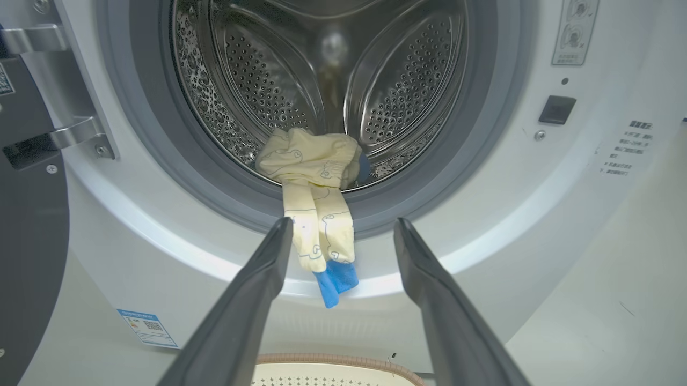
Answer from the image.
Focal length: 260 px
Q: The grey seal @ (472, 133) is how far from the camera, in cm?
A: 21.7cm
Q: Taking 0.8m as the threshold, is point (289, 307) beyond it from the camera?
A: no
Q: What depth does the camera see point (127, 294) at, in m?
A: 0.362m
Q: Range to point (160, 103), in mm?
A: 235mm
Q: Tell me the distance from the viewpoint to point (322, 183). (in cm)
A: 36.5cm
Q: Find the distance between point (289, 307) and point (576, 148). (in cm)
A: 35.3cm
